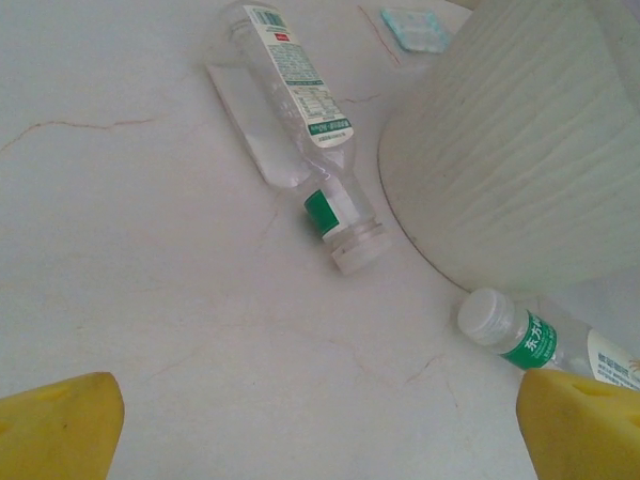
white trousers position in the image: not in this picture
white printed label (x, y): (302, 109)
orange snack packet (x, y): no orange snack packet visible
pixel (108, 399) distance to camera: 89 millimetres
